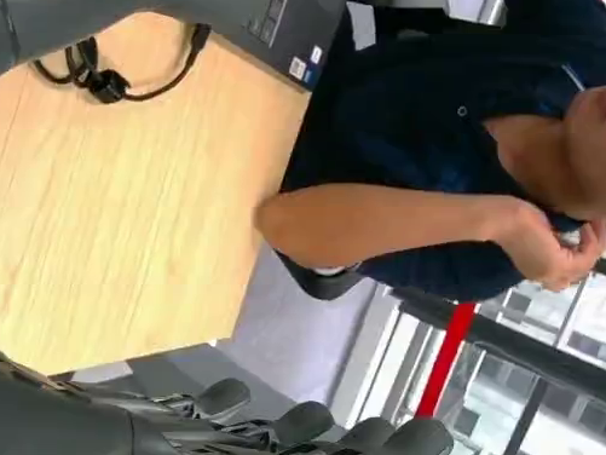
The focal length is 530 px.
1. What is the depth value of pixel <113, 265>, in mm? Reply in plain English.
Pixel <113, 265> is at a depth of 438 millimetres.
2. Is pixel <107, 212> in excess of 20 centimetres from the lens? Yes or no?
yes
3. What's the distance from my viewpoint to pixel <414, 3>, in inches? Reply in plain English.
Seen from the camera, pixel <414, 3> lies at a depth of 35.4 inches.
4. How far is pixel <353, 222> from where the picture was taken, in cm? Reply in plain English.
Pixel <353, 222> appears at a camera distance of 54.2 centimetres.
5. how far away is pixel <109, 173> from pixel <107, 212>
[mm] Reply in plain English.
The segment joining pixel <107, 212> and pixel <109, 173> has a length of 32 millimetres.
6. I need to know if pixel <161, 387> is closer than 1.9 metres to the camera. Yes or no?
yes
